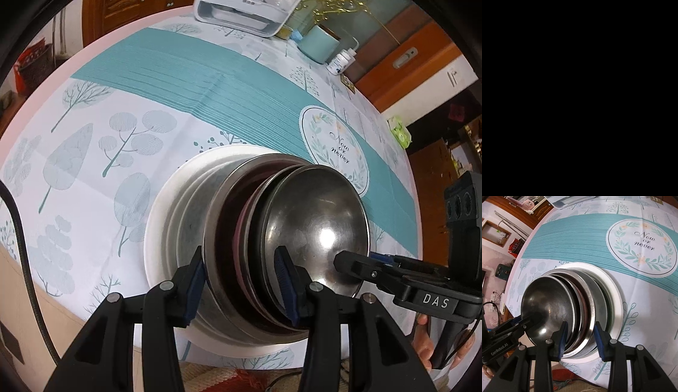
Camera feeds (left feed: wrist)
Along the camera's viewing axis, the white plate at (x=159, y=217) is 0.142 m out.
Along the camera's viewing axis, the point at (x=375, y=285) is 0.253 m out.
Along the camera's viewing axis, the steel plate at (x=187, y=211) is 0.154 m out.
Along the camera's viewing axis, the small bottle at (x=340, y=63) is 0.420 m out.
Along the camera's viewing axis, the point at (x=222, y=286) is 0.103 m out.
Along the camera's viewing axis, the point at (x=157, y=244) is 0.136 m out.
